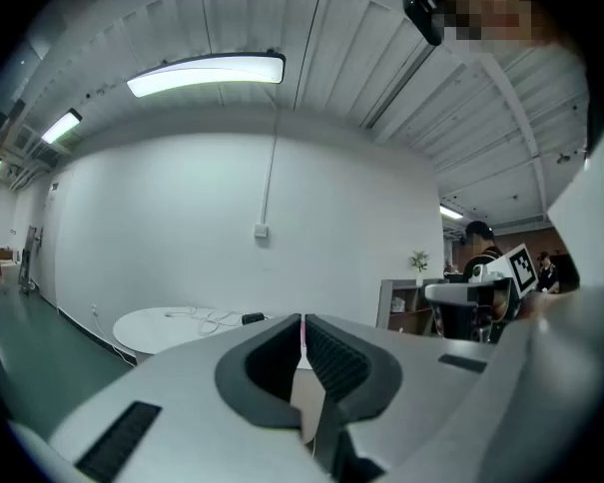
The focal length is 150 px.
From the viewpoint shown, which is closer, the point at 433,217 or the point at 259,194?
the point at 259,194

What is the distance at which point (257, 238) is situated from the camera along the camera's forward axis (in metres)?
1.03

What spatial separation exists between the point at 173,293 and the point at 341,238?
1352 millimetres

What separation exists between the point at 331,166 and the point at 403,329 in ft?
5.26

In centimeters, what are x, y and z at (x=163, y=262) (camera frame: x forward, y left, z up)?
(86.9, 102.9, -15.9)

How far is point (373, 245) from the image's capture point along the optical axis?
120.6cm

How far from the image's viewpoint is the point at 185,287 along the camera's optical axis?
890 millimetres

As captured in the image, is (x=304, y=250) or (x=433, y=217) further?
(x=433, y=217)

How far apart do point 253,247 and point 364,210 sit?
3.128ft

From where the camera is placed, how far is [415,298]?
43.38 inches

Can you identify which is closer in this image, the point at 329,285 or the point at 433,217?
the point at 329,285

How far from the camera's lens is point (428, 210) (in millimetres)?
1404

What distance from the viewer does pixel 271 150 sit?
1.11m

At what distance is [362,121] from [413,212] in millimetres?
1086

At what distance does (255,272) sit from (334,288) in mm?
603

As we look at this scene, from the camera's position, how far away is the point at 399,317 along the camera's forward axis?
1.07 m

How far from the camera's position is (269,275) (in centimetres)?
102.1

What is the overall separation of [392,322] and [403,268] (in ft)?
1.65

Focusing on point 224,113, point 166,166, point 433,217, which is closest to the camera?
point 166,166

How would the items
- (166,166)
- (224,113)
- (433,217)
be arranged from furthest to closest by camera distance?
(433,217), (224,113), (166,166)

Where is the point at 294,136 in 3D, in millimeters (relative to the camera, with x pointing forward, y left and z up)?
(1164, 65, 926)

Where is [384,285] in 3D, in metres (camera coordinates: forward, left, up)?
(1.135, -0.687, -0.367)

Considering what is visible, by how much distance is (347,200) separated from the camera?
3.925 ft
